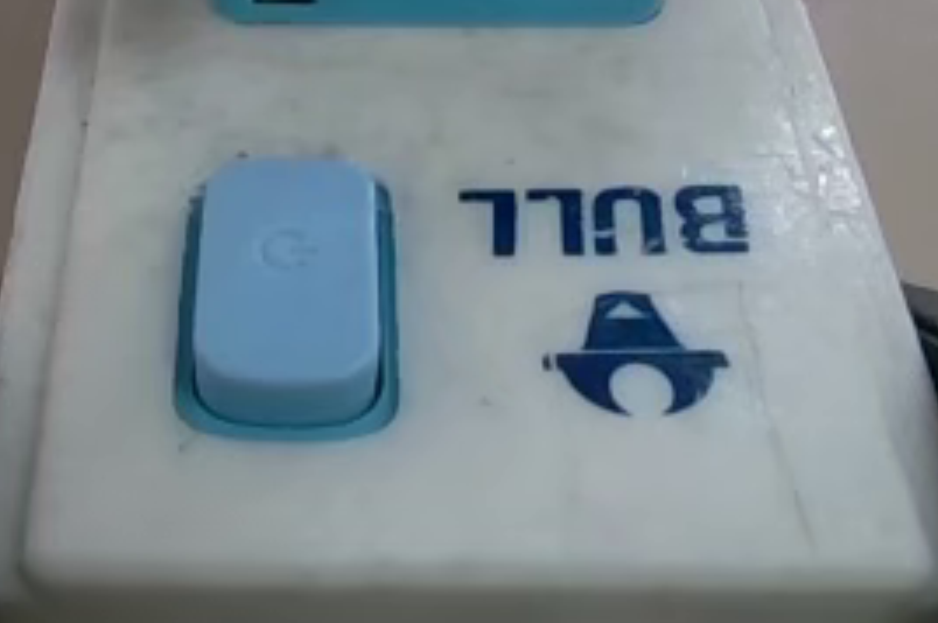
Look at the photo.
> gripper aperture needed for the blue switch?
1.3 cm
